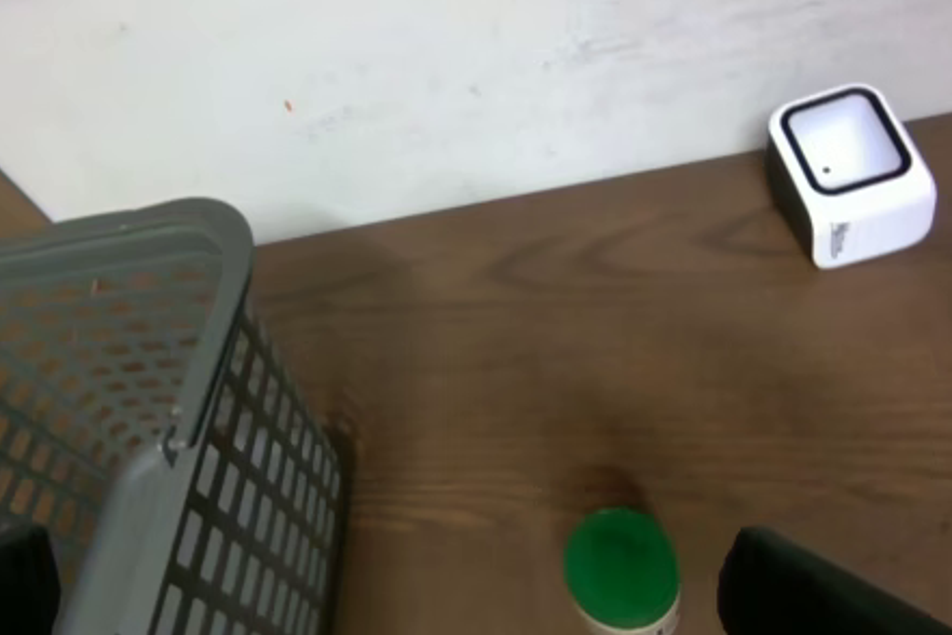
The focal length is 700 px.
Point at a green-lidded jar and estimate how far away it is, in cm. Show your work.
Position in the image: (620, 556)
Endpoints: (570, 590), (676, 569)
Apparent span = sqrt((676 - 570)^2 + (590 - 569)^2) = 108 px
Real span: about 6.3 cm
Distance from the camera = focal length * real span / apparent span = 700 * 6.3 / 108 = 40.8 cm
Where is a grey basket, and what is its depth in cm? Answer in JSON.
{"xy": [63, 394], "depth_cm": 57.8}
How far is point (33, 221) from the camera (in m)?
0.80
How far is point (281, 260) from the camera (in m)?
0.80
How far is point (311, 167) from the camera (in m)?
0.73
